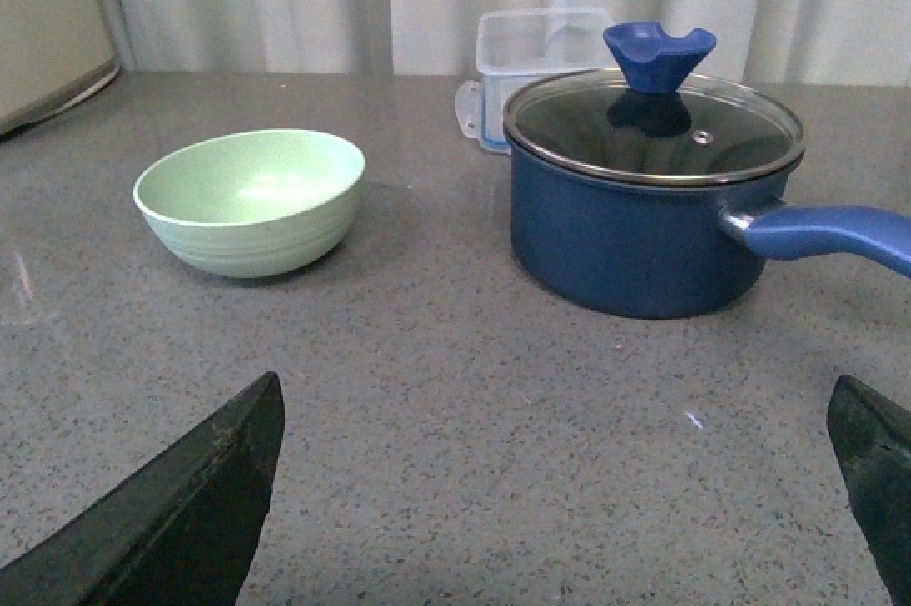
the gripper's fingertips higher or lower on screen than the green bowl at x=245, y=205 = lower
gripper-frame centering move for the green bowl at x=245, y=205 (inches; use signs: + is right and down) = -7, 5
